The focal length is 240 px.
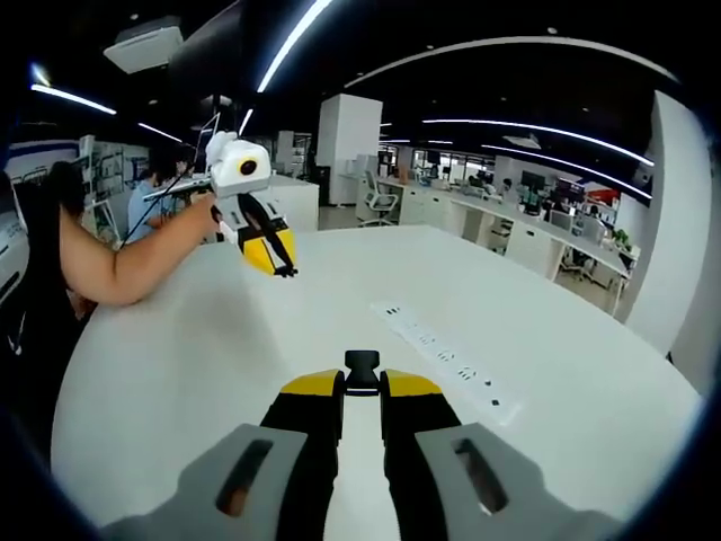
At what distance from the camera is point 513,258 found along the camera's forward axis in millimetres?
1838

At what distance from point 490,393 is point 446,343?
4.32 inches

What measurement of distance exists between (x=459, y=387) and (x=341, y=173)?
4631 millimetres

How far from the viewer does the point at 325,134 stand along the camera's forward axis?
4519 millimetres

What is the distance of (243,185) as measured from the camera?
27.0 cm

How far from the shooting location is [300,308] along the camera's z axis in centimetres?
38.9

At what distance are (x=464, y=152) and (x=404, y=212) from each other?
2.939 m

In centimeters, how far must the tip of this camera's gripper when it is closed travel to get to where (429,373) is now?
18.6

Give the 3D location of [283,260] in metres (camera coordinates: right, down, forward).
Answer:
(-0.087, -0.011, 0.266)

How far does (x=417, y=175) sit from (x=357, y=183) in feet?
4.212

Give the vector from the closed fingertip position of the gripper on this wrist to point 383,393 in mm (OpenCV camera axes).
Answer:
(0, 2, -27)

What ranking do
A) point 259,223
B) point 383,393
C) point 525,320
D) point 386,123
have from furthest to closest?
point 386,123 → point 525,320 → point 259,223 → point 383,393

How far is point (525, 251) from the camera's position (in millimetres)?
1723

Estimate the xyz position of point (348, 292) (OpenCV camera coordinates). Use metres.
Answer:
(-0.020, 0.042, 0.451)

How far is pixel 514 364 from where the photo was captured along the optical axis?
0.284 meters

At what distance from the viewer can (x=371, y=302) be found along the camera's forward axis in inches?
16.74

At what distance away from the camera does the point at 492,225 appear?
2.965m

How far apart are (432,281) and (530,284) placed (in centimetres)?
31.7

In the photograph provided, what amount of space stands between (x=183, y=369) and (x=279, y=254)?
0.205 m

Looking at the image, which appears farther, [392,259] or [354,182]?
[354,182]

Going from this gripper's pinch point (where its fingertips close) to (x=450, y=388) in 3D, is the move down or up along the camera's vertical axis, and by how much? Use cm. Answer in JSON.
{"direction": "down", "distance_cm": 9.0}

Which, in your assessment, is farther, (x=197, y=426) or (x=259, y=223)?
(x=259, y=223)

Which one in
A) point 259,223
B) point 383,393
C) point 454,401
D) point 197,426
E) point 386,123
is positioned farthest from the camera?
point 386,123

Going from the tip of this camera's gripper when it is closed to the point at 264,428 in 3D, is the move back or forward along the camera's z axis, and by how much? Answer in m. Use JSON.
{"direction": "back", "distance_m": 0.069}

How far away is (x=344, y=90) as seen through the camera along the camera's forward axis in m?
3.810

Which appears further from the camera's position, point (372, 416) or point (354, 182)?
point (354, 182)

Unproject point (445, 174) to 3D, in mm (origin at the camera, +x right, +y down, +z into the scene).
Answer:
(1811, -2019, 4490)
